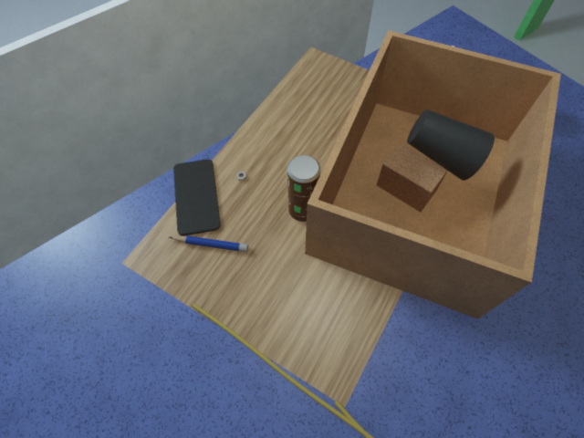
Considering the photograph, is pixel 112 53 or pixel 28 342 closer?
pixel 28 342

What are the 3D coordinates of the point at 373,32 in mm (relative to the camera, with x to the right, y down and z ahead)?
(440, -1005, 2190)

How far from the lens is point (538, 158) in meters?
0.61

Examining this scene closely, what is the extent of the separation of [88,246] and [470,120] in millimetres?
769

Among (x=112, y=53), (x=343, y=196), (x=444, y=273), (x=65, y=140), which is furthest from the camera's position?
(x=65, y=140)

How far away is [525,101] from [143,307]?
0.76 m

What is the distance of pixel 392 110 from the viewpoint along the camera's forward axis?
870 millimetres

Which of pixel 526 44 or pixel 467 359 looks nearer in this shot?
pixel 467 359

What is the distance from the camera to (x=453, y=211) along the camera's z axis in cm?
74.9

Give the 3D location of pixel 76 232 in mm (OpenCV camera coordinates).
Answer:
(-391, 24, 737)

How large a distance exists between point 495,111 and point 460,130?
0.19 meters

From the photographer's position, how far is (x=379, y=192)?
2.526 ft

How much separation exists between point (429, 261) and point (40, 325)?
61.3 cm

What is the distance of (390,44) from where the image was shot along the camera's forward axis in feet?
2.45

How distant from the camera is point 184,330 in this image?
649mm

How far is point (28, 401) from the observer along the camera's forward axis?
1.972 ft

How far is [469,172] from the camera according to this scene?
2.177ft
